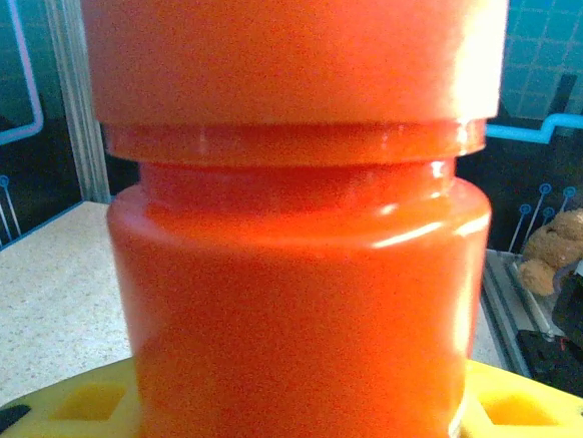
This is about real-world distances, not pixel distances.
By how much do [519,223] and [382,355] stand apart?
702mm

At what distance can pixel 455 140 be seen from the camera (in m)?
0.047

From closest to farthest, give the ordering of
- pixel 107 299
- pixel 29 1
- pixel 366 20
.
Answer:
1. pixel 366 20
2. pixel 107 299
3. pixel 29 1

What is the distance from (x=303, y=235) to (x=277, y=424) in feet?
0.080

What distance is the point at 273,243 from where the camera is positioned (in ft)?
0.138

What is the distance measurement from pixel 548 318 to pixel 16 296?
0.704 meters

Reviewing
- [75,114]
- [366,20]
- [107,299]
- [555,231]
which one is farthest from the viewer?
[75,114]

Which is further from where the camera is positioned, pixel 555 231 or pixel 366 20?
pixel 555 231

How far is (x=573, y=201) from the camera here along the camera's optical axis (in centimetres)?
61.0

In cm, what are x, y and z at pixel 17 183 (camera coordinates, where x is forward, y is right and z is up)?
(62.7, -44.0, 5.6)

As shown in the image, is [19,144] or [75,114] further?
[75,114]

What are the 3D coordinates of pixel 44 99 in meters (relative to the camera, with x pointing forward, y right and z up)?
(0.651, -0.411, 0.198)

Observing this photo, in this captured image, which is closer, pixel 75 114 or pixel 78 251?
pixel 78 251

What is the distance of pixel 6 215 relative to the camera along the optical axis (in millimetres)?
615

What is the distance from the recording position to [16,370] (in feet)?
1.295

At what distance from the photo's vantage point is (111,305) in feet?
1.620

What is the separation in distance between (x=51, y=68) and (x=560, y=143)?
823mm

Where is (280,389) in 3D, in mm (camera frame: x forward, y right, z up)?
(46, -1, -20)

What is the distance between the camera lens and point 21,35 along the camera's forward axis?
23.39 inches

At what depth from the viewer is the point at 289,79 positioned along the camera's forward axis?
0.130ft

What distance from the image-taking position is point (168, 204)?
48 millimetres

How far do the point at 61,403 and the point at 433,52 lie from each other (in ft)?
0.244

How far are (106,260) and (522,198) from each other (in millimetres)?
659
